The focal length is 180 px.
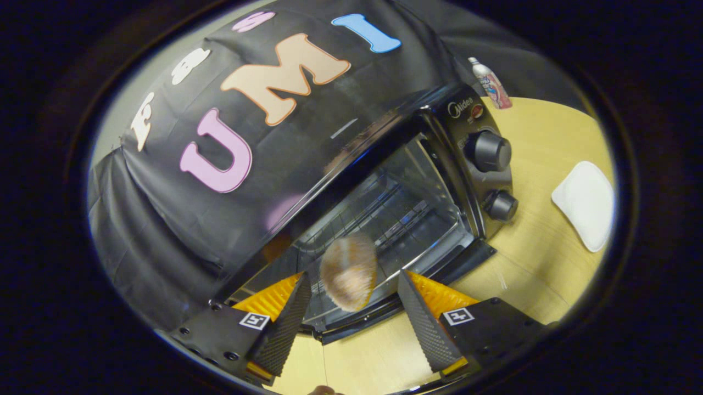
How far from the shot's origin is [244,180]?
0.536m

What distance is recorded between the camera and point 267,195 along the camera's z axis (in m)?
0.583

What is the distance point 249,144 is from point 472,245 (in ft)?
2.070

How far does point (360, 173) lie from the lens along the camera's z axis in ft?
0.298

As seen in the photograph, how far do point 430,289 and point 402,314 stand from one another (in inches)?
4.79

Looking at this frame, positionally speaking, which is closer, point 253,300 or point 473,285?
point 253,300

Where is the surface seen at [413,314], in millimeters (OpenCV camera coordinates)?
(38, 82, 93)

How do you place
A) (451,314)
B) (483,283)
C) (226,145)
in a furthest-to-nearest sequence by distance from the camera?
1. (226,145)
2. (483,283)
3. (451,314)

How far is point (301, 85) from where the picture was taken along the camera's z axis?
41.2cm

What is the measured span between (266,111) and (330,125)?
21.4 cm

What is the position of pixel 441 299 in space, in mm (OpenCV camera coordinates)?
(53, 67, 87)

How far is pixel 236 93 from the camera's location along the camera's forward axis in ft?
1.191

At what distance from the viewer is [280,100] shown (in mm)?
423

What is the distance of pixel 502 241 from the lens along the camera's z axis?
0.546ft

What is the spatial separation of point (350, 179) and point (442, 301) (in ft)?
0.326

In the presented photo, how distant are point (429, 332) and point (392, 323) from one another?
15.4cm

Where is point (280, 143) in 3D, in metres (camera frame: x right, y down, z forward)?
(-0.238, -0.221, 0.501)

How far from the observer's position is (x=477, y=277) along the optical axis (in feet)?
0.518

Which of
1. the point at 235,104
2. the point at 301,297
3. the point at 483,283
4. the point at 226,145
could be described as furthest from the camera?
the point at 226,145

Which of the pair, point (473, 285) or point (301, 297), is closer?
point (301, 297)

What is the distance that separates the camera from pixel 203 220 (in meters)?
0.559

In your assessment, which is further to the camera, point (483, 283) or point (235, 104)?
point (235, 104)

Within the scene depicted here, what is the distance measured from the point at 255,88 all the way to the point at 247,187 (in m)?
0.395
